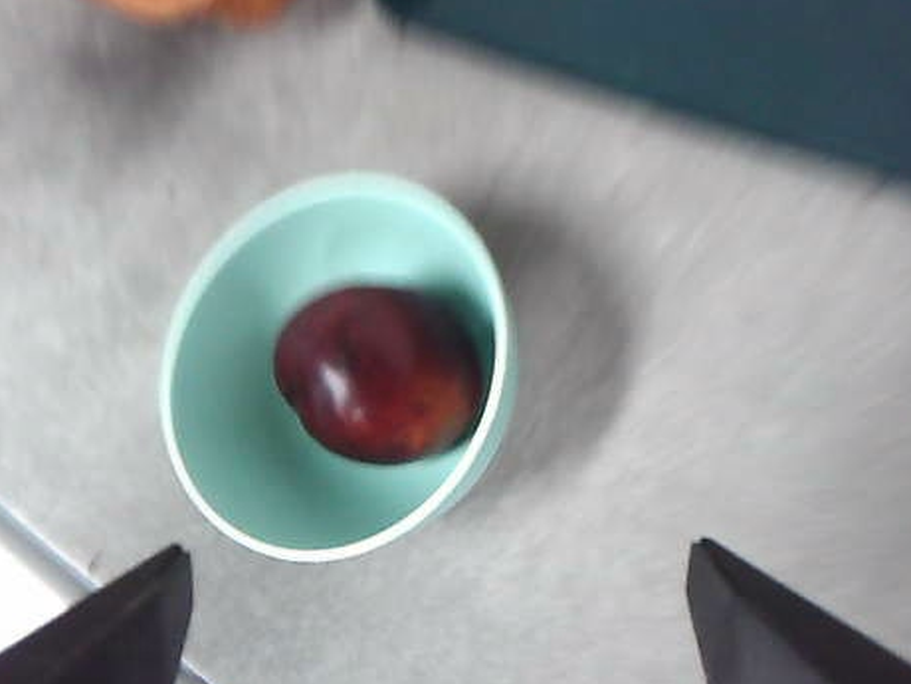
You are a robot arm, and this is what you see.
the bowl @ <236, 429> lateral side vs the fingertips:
left
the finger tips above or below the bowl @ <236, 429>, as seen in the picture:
below
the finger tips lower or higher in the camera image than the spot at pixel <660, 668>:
higher
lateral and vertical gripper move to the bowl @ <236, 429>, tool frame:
left: 6.7 cm and down: 5.6 cm
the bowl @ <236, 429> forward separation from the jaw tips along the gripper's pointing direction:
15.9 cm
